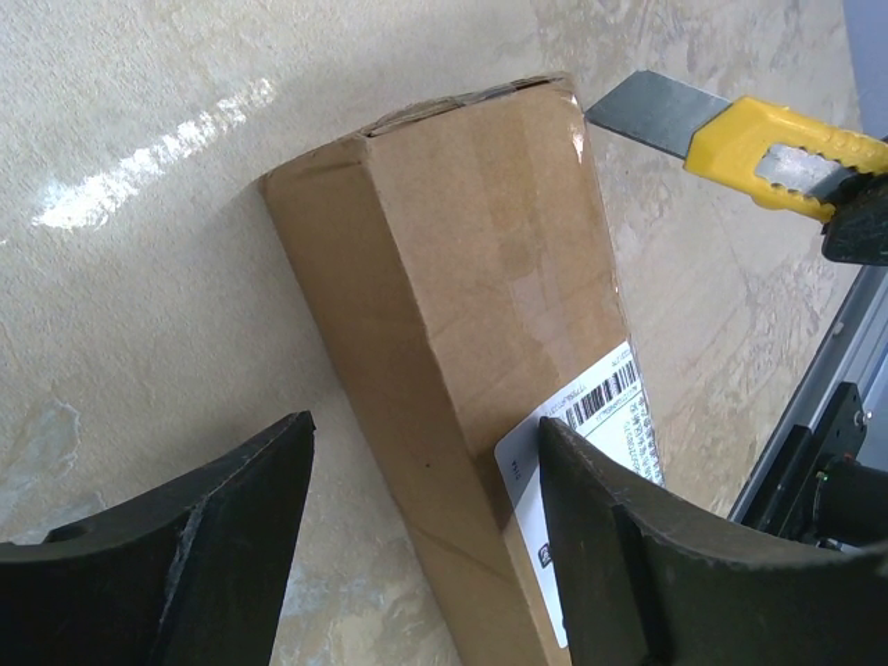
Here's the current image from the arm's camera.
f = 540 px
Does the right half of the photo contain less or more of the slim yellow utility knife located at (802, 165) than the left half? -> more
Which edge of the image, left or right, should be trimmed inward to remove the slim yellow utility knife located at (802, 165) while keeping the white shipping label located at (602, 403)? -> right
